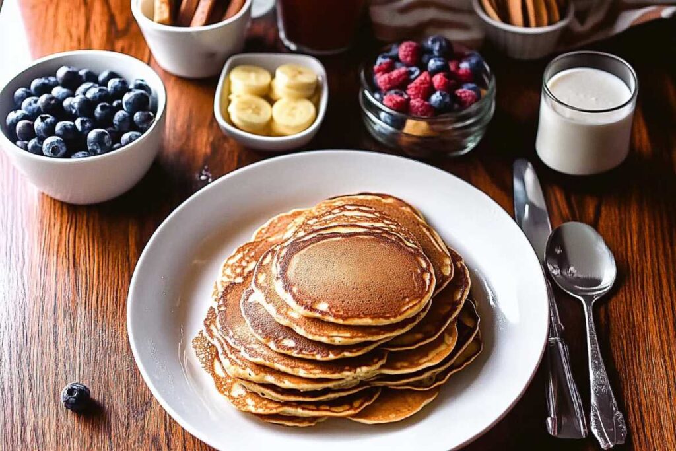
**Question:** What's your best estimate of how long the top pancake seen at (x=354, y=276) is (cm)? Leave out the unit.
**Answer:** 9.9

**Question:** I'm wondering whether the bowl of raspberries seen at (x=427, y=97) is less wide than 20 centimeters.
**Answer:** Yes

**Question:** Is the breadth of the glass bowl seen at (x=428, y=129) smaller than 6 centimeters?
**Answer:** No

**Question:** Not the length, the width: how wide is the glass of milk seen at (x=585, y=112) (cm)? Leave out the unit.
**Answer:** 6.8

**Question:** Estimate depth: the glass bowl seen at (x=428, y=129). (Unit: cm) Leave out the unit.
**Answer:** 86.1

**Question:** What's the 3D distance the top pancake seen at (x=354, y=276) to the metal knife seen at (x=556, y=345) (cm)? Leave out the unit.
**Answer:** 14.3

